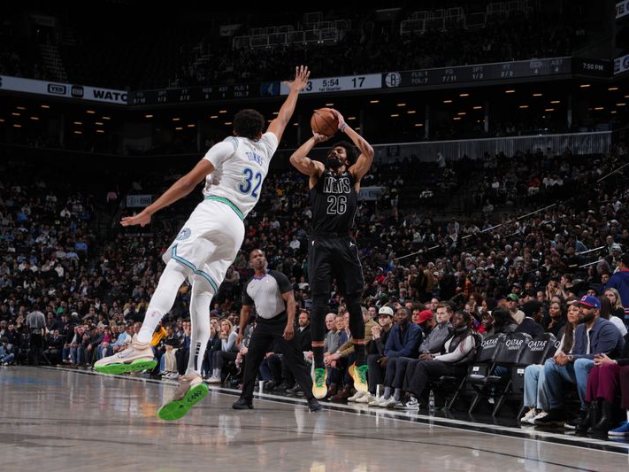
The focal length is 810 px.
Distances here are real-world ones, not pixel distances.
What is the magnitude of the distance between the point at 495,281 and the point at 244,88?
22467mm

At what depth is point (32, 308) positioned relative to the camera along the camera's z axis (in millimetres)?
25553

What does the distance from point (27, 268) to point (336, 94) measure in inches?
579

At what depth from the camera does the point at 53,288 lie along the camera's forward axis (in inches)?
1096

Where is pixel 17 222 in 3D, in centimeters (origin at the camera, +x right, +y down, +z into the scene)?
(-1209, -54, 3290)

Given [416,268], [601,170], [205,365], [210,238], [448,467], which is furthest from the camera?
[601,170]

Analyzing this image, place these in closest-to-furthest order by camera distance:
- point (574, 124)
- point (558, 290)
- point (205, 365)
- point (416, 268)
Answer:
point (558, 290)
point (205, 365)
point (416, 268)
point (574, 124)

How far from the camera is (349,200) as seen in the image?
26.4 feet

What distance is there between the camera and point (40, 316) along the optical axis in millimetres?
23192

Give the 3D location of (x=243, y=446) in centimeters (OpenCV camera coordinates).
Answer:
(-51, 153, 590)

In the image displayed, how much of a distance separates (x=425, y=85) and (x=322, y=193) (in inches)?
1049

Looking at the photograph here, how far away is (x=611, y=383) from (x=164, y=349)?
11663 mm

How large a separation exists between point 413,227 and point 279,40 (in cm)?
1780

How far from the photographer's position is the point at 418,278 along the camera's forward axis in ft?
57.2

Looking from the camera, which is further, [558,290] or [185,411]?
[558,290]

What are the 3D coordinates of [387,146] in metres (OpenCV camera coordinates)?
(3.15, -3.88, 35.33)

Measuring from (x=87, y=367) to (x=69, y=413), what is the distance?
1330cm

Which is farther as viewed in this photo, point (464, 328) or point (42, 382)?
point (42, 382)

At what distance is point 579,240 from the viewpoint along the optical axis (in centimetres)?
1810

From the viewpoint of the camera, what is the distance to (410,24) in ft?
125

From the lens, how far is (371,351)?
12.0 meters

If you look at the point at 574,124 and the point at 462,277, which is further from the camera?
the point at 574,124

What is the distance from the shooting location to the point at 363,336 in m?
8.30
